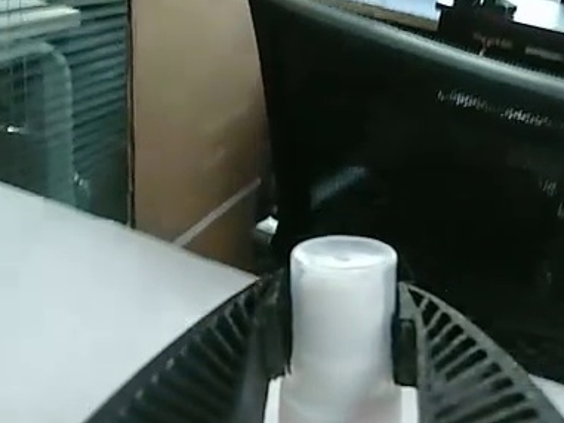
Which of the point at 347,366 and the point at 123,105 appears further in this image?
the point at 123,105

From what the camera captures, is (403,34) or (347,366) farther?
(403,34)

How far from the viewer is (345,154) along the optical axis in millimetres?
582

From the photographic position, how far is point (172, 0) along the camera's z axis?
118.6cm

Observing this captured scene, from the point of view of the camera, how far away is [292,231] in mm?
743

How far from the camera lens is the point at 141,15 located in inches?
44.88

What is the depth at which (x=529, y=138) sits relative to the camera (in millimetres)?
438

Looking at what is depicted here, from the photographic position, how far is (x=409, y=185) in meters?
0.558

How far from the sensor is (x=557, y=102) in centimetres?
38.1

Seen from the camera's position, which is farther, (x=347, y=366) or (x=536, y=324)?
(x=536, y=324)

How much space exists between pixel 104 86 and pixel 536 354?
869 millimetres

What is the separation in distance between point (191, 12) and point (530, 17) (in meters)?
0.607

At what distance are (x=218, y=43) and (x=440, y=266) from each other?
2.942ft

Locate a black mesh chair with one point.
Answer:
[542, 210]

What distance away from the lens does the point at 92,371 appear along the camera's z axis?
42.8cm

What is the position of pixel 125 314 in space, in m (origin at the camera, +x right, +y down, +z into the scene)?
(-0.107, 0.071, 0.478)

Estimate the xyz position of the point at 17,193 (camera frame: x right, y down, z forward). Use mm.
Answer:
(-224, -16, 605)

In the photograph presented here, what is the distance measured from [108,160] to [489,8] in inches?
28.43
